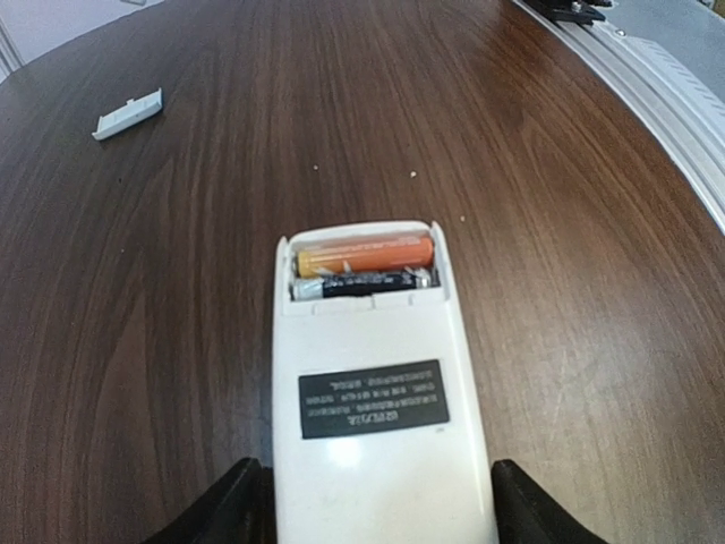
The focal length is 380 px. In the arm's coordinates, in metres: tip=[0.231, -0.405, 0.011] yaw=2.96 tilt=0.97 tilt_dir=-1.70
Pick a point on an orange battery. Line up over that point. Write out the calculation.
Orange battery: at (391, 252)
Where the gripper would land: (376, 481)
Offset right in the image ≈ 0.005 m
Offset up in the image ≈ 0.066 m
Image right, in the arm's axes = (cos(yaw), sin(yaw)) = (cos(2.96), sin(2.96)) = (-0.984, 0.181)
Image up, in the arm's axes = (-sin(yaw), cos(yaw)) = (-0.181, -0.984)
Move = offset right × image right + offset up × image up = 0.005 × (-0.984, 0.181) + 0.066 × (-0.181, -0.984) = (-0.017, -0.064) m
Target = tip + move = (0.231, -0.405) + (-0.017, -0.064) = (0.214, -0.469) m
Distance to move = √((-0.017)² + (-0.064)²) = 0.066 m
Already lined up (within 0.02 m)? 0.066 ≥ 0.02, so no
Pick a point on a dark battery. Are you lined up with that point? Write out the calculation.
Dark battery: at (366, 283)
Where the gripper would land: (376, 481)
Offset right in the image ≈ -0.003 m
Offset up in the image ≈ 0.055 m
Image right, in the arm's axes = (cos(yaw), sin(yaw)) = (cos(2.96), sin(2.96)) = (-0.984, 0.181)
Image up, in the arm's axes = (-sin(yaw), cos(yaw)) = (-0.181, -0.984)
Move = offset right × image right + offset up × image up = -0.003 × (-0.984, 0.181) + 0.055 × (-0.181, -0.984) = (-0.007, -0.055) m
Target = tip + move = (0.231, -0.405) + (-0.007, -0.055) = (0.224, -0.460) m
Distance to move = √((-0.007)² + (-0.055)²) = 0.055 m
Lined up (within 0.02 m)? 0.055 ≥ 0.02, so no
